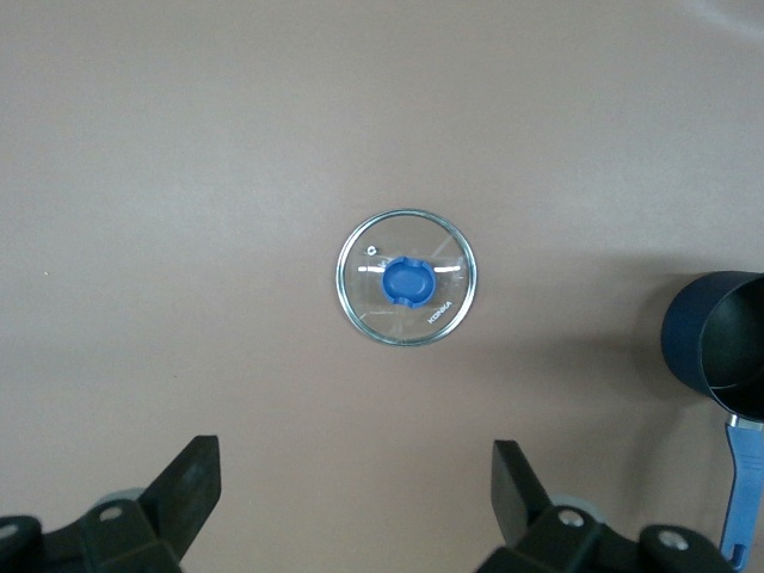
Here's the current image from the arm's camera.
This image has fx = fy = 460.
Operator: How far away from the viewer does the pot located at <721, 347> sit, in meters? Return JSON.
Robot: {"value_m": 0.58}
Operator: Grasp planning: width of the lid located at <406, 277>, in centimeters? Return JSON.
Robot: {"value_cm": 17}
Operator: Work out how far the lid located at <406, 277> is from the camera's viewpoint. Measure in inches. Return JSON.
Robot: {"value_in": 21}
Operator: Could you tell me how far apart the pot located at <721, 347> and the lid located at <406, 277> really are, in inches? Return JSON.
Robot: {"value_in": 16}
